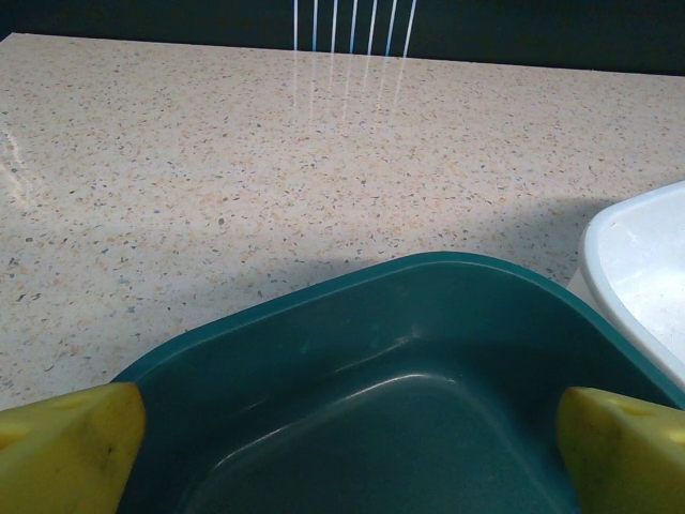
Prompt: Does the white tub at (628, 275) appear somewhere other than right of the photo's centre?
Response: no

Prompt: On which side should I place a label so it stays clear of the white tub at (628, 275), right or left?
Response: left

